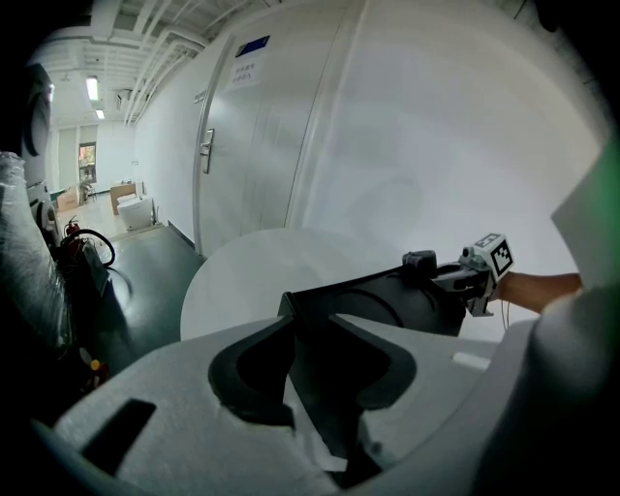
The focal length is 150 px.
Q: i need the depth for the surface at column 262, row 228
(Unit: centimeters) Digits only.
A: 85.0
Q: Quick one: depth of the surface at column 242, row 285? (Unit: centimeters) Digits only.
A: 22.6
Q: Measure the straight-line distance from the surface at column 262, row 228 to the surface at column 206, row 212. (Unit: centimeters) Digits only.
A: 67.2
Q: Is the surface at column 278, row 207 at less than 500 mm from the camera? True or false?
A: false
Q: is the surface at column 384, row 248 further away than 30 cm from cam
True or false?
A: true
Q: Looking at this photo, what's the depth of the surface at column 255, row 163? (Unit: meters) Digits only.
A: 0.735
